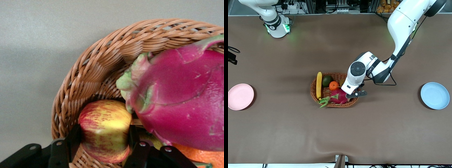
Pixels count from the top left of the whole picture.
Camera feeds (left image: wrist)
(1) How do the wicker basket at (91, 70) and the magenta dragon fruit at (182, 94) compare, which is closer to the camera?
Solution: magenta dragon fruit
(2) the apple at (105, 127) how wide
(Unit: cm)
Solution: 4.6
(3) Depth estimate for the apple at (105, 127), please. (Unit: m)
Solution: 0.125
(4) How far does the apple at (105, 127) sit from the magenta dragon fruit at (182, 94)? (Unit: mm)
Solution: 71
